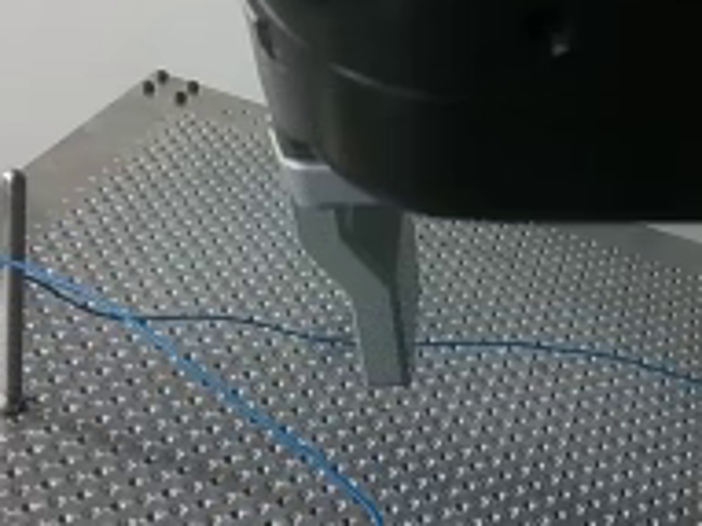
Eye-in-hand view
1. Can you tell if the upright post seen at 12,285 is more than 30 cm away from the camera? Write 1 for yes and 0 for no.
1
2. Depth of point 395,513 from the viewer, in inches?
Roughly 26.2 in from the viewpoint.
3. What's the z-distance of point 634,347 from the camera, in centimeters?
It's about 85.7 cm away.
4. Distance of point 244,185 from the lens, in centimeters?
I'd say 95.8 cm.
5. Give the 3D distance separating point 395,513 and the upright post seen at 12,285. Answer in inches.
I get 9.8 in.
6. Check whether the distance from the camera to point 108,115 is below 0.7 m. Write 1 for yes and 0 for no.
0
